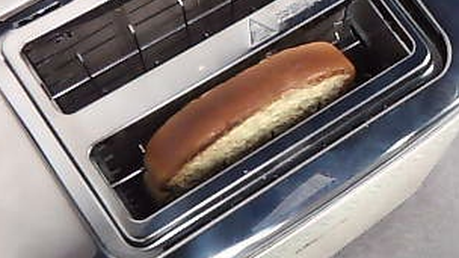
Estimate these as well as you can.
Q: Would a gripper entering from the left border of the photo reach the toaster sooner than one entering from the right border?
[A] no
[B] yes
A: B
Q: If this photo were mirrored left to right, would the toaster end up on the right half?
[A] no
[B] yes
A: B
